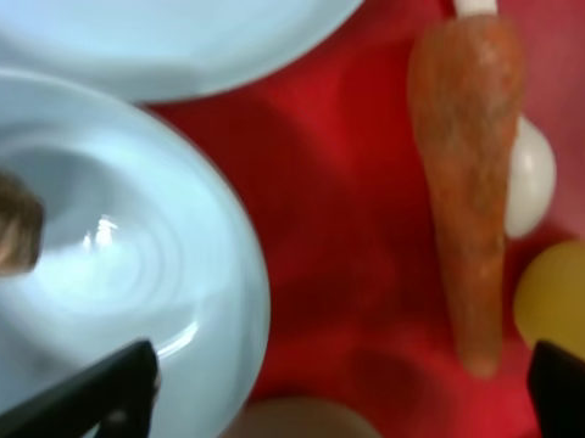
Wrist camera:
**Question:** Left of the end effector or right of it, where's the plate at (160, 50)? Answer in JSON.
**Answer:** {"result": "left"}

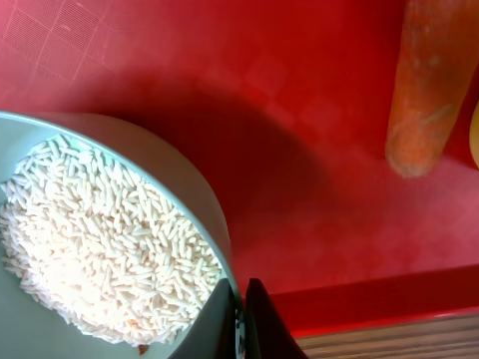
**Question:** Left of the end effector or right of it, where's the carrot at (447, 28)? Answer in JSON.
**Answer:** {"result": "right"}

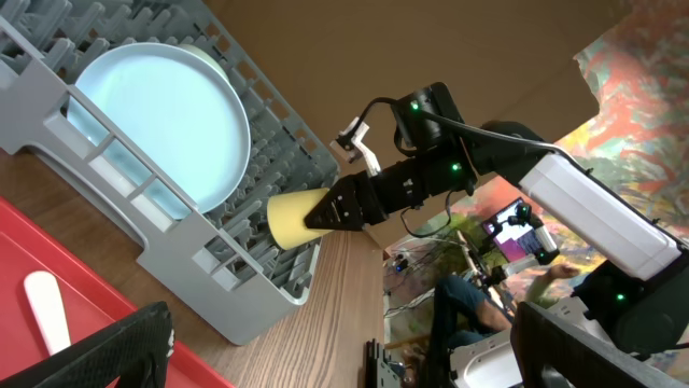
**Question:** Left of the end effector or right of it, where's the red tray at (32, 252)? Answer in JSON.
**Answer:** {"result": "left"}

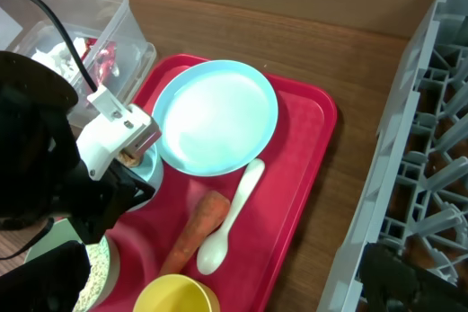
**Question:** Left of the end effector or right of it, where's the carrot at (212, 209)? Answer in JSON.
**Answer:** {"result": "left"}

